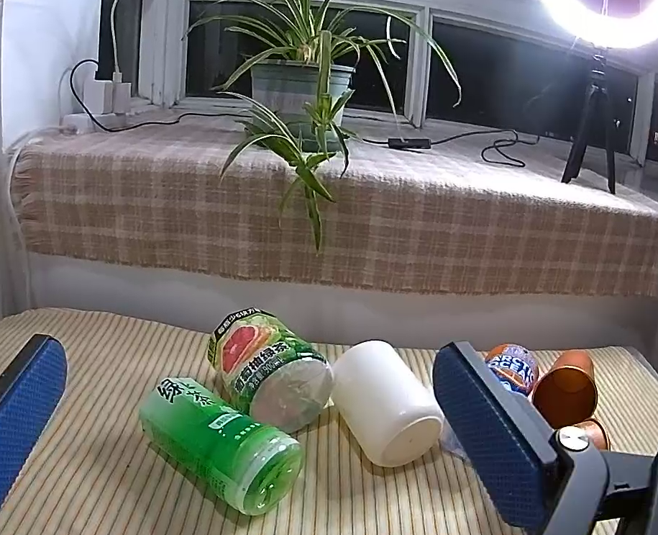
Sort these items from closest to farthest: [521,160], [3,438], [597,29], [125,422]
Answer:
[3,438] < [125,422] < [597,29] < [521,160]

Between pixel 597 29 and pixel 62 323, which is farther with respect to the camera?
pixel 597 29

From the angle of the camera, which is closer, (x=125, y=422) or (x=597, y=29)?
(x=125, y=422)

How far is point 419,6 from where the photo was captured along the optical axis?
1.021m

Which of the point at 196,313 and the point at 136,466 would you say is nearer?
the point at 136,466

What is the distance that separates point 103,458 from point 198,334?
0.205 m

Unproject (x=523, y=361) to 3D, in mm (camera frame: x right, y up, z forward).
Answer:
(195, -95, 404)

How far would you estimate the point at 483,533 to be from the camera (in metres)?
0.281

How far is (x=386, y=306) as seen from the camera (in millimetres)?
529

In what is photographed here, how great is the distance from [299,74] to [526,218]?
13.09 inches

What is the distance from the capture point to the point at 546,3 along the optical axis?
0.519 metres

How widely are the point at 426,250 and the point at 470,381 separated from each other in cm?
41.2

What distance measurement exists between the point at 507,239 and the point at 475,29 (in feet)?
2.904

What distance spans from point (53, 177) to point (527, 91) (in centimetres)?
125.9

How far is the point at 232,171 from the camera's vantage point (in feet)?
1.471

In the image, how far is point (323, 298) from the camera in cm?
51.9

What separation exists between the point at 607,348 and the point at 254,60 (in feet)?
2.050

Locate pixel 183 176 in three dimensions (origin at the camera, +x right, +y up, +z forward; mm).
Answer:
(-153, 96, 444)

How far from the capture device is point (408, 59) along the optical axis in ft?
3.620

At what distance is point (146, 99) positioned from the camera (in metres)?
1.011

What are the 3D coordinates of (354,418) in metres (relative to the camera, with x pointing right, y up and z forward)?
(0.024, -0.124, 0.350)

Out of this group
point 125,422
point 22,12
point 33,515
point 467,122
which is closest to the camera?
point 33,515

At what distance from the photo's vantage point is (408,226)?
48.4 centimetres
